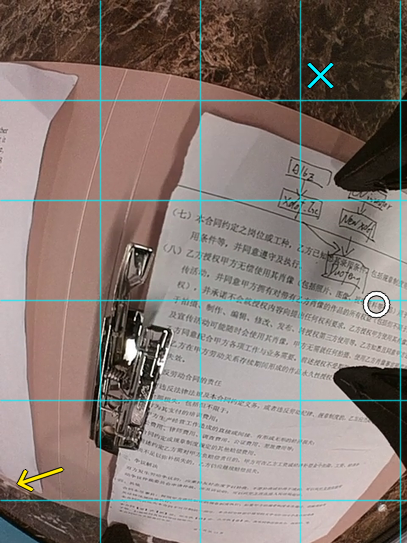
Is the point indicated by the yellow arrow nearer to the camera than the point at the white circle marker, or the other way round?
the point at the white circle marker
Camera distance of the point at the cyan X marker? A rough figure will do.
10 cm
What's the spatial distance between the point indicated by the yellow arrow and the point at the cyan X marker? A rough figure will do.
34 cm
